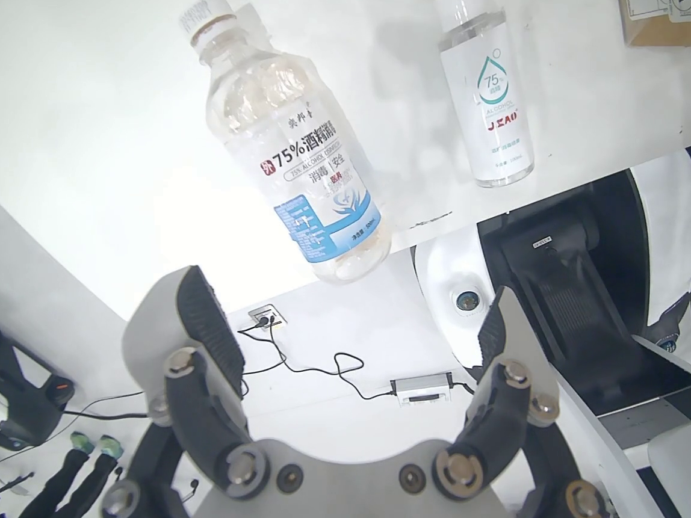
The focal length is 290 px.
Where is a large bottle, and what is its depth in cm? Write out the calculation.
Position in the image: (293, 160)
Edge pixels: (193, 4), (382, 262)
Apparent size = sqrt((382 - 193)**2 + (262 - 4)**2) = 320 px
Actual size ~ 18.3 cm
Depth = focal length * actual size / apparent size = 290 * 18.3 / 320 = 16.6 cm
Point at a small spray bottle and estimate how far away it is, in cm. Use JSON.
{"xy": [492, 94], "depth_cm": 15.9}
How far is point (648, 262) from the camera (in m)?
0.56
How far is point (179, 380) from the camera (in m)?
0.08
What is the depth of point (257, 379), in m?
1.39
